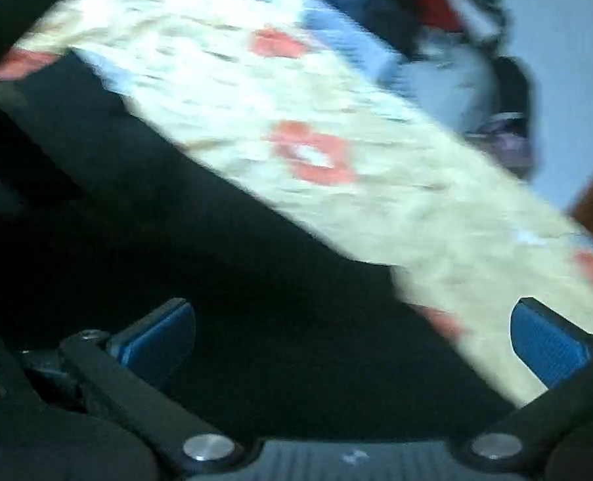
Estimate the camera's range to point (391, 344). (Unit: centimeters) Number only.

26.4

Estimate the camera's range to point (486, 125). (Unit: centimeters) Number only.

196.4

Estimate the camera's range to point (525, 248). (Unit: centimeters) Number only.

51.8

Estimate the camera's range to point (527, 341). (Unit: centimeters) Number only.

11.4

